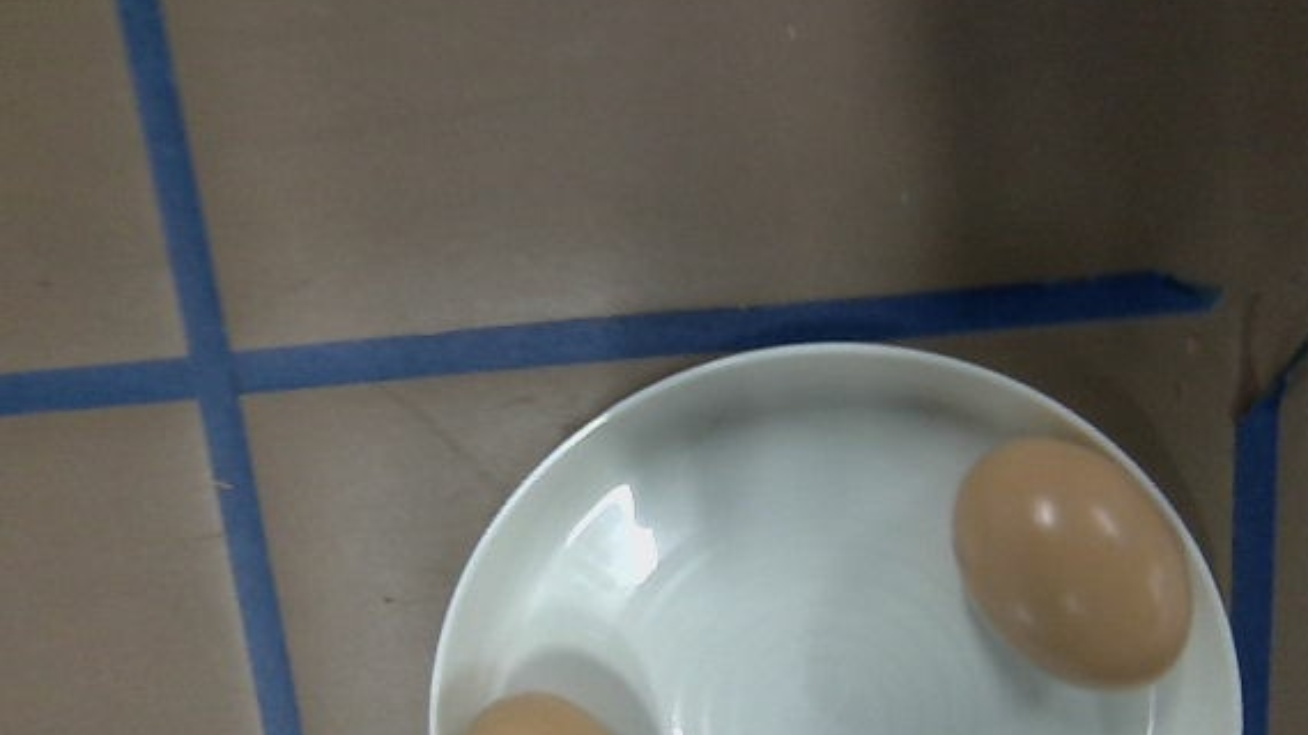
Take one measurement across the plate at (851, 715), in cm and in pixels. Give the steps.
Actual span: about 17.9 cm
Opposite edges: (431, 679), (1237, 679)
Span in pixels = 1237 - 431 = 806 px
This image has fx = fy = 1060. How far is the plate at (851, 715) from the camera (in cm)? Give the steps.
Depth = focal length * actual span / span in pixels = 1060 * 17.9 / 806 = 23.5 cm
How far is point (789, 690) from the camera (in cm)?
25.2
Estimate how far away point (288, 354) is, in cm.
24.3
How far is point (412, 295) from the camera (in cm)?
23.9
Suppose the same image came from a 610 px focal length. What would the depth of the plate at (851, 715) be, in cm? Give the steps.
Depth = focal length * actual span / span in pixels = 610 * 17.9 / 806 = 13.5 cm
